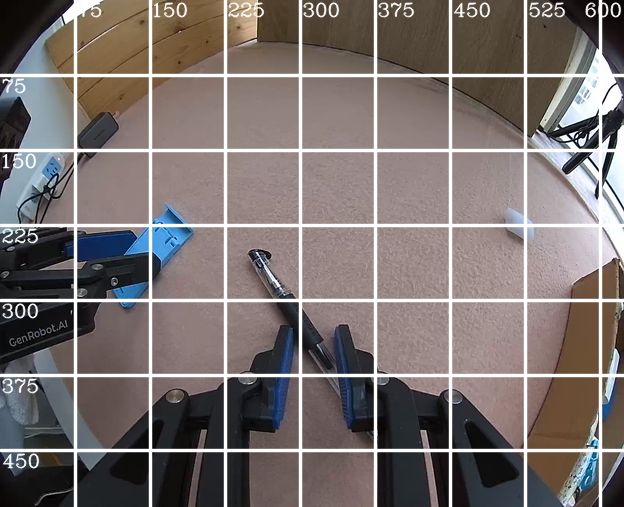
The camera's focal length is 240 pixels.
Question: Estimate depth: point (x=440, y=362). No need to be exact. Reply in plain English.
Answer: About 119 mm.

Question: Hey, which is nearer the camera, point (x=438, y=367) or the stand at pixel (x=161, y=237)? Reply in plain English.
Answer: Point (x=438, y=367) sits closer.

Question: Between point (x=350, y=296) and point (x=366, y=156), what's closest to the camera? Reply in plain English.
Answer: Point (x=350, y=296) is nearer.

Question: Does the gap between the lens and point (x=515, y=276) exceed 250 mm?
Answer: No.

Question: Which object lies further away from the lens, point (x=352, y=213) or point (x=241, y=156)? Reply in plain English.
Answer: Probably point (x=241, y=156).

